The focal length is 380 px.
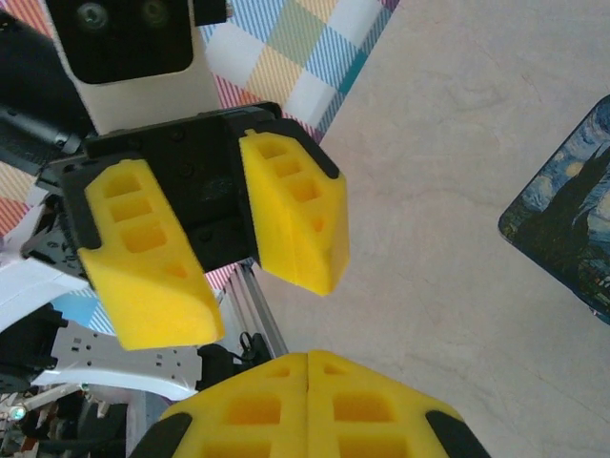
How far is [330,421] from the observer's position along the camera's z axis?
0.201 ft

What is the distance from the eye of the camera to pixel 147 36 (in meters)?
0.127

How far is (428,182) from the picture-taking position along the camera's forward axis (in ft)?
1.570

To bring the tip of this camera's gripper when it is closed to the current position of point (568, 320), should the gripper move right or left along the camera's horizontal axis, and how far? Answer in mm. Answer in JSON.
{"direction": "right", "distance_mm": 223}

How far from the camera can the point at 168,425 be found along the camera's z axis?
0.197 ft

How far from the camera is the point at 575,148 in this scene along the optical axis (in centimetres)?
27.5

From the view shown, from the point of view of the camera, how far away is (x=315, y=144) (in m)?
0.138

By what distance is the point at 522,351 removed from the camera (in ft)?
1.086

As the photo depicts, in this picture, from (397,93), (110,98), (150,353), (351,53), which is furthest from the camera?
(351,53)

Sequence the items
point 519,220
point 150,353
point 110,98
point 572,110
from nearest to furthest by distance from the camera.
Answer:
point 110,98 < point 519,220 < point 572,110 < point 150,353

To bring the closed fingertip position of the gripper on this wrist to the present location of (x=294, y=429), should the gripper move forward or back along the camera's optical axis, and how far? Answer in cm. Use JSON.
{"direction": "back", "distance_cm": 3.4}

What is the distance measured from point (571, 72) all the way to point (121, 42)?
16.58 inches

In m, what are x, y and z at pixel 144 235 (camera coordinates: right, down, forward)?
(-0.043, 0.001, 0.103)

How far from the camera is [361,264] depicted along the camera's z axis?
53.5 cm

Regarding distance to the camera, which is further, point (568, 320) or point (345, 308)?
point (345, 308)

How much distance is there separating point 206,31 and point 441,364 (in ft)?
2.015

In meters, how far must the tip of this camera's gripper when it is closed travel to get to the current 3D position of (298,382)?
0.020

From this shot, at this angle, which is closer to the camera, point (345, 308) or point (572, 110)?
point (572, 110)

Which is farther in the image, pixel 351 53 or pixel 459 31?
pixel 351 53

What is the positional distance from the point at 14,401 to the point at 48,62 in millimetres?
620

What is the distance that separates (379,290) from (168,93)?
15.85 inches

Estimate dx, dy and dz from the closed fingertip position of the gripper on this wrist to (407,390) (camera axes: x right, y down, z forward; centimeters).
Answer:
(1.9, -0.5, -2.2)

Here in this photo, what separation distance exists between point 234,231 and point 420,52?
0.523 m

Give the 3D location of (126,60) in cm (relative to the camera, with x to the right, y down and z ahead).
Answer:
(-6.1, -5.9, 12.9)

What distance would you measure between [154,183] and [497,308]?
1.155ft

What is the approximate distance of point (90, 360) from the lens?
43.7 centimetres

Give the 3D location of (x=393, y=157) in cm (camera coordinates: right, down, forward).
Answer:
(13.5, -10.5, 54.5)
